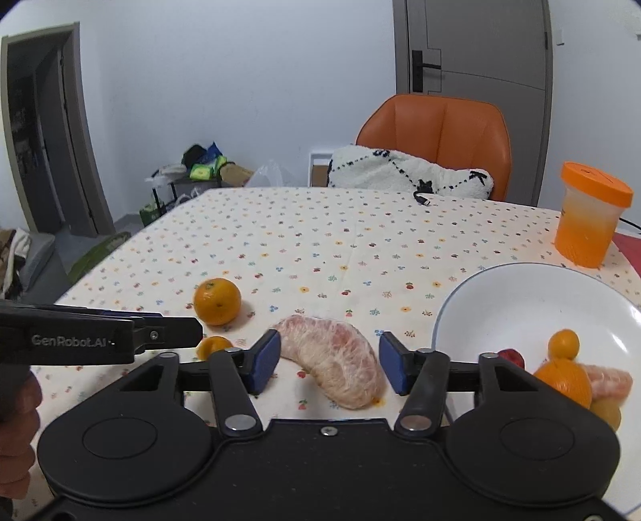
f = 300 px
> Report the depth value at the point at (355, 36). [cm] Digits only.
123.2
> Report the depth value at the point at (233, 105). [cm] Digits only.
158.2
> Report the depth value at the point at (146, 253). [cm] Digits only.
33.6
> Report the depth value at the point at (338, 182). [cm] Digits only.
82.8
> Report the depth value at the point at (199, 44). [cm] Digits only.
137.4
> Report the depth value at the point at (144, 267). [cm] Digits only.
30.7
